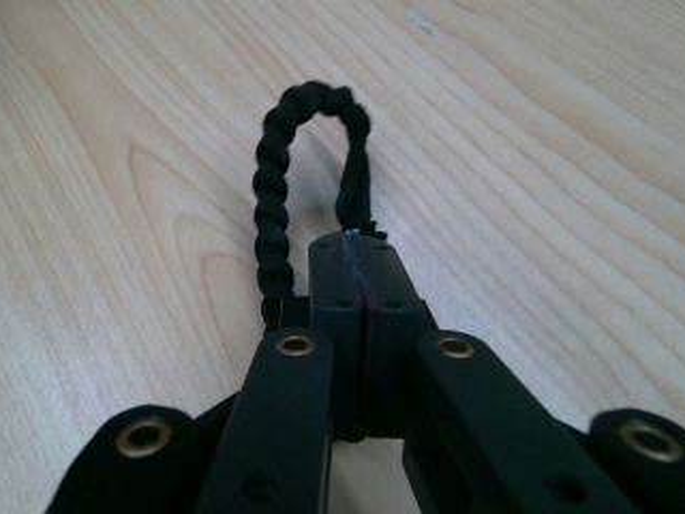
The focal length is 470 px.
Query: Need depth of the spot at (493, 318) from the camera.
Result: 116 mm
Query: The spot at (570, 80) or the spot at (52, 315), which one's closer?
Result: the spot at (52, 315)
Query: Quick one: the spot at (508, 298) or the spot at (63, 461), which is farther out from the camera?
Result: the spot at (508, 298)
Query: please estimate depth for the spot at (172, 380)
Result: 104 mm
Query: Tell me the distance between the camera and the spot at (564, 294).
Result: 119 mm
